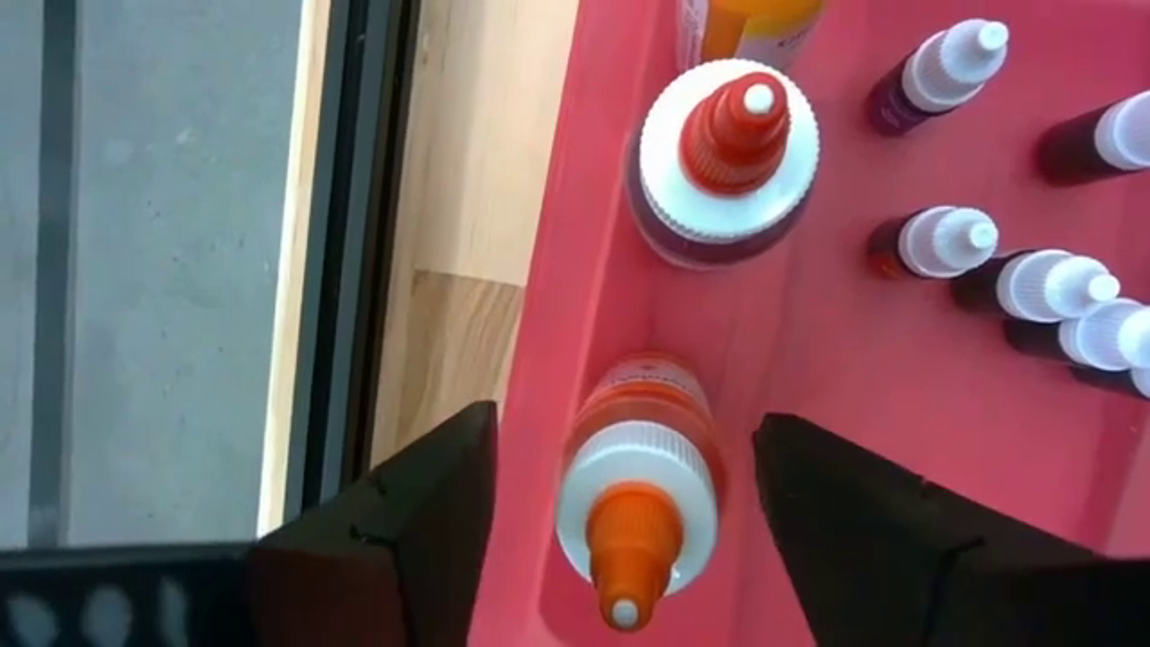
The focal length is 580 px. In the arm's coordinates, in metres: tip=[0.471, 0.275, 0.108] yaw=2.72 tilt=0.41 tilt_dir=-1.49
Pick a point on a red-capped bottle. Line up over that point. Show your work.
Red-capped bottle: pixel (730, 153)
Where the gripper would land: (633, 430)
Error right in the picture ≈ 0.017 m
Error up in the picture ≈ 0.041 m
Picture right, in the arm's axes = (cos(yaw), sin(yaw)) = (cos(2.72), sin(2.72)) = (-0.912, 0.409)
Picture up, in the arm's axes = (-sin(yaw), cos(yaw)) = (-0.409, -0.912)
Move = error right × picture right + error up × picture up = 0.017 × (-0.912, 0.409) + 0.041 × (-0.409, -0.912) = (-0.032, -0.030) m
Target = tip + move = (0.471, 0.275) + (-0.032, -0.030) = (0.439, 0.245) m
Length of the move = √((-0.032)² + (-0.030)²) = 0.044 m
Lined up before moving (within 0.02 m)? 0.044 ≥ 0.02, so no
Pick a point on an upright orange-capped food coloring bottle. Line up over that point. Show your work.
Upright orange-capped food coloring bottle: pixel (633, 495)
Where the gripper would land: (633, 430)
Error right in the picture ≈ 0.003 m
Error up in the picture ≈ -0.006 m
Picture right, in the arm's axes = (cos(yaw), sin(yaw)) = (cos(2.72), sin(2.72)) = (-0.912, 0.409)
Picture up, in the arm's axes = (-sin(yaw), cos(yaw)) = (-0.409, -0.912)
Move = error right × picture right + error up × picture up = 0.003 × (-0.912, 0.409) + (-0.006) × (-0.409, -0.912) = (0.000, 0.007) m
Target = tip + move = (0.471, 0.275) + (0.000, 0.007) = (0.471, 0.282) m
Length of the move = √(0.000² + 0.007²) = 0.007 m
Lined up before moving (within 0.02 m)? 0.007 < 0.02, so yes
